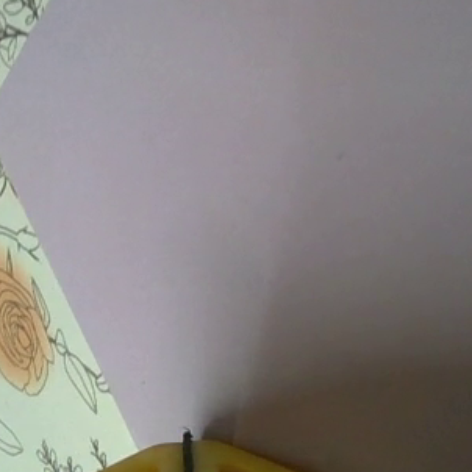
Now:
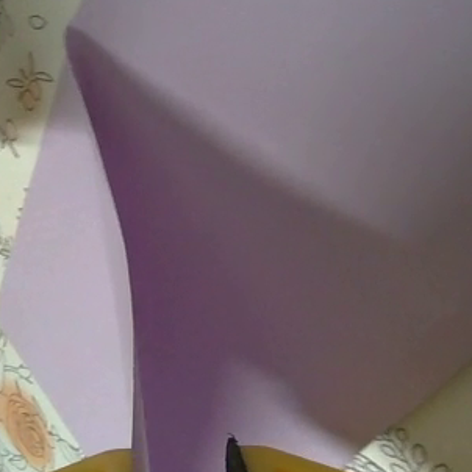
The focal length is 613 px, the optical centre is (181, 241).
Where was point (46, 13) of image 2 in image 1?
out of view
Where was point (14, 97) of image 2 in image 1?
out of view
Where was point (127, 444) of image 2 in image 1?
[205, 392]
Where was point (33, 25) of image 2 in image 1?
out of view
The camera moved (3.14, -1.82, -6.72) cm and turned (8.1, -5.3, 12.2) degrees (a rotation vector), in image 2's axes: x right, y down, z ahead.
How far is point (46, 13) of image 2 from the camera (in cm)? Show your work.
Same point in image 1: out of view, so can't triangulate
Depth ≈ 13.4 cm
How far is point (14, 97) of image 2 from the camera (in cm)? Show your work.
Same point in image 1: out of view, so can't triangulate
Depth ≈ 15.1 cm
